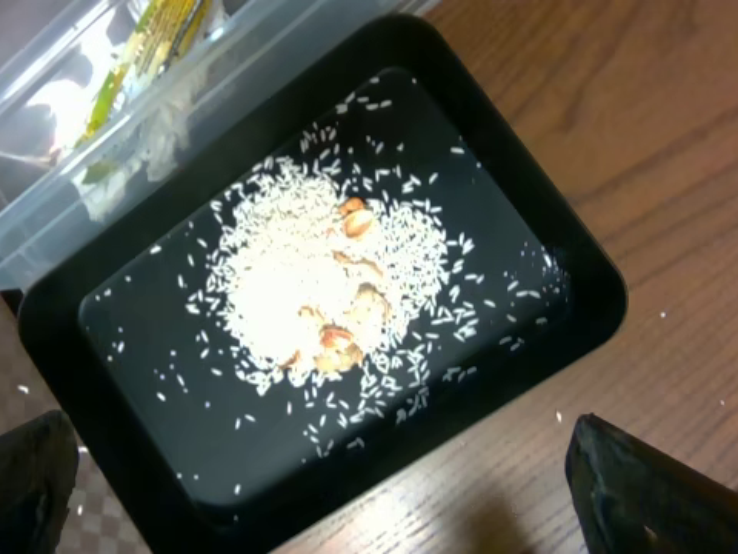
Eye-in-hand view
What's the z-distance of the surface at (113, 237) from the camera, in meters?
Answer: 0.270
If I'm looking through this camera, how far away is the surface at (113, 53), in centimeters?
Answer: 28.4
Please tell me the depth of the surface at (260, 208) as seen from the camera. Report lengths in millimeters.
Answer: 281
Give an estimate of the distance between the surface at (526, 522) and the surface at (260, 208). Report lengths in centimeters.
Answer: 22.5
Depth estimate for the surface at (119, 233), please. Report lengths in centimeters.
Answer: 26.9
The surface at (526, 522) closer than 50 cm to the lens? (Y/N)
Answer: Y.
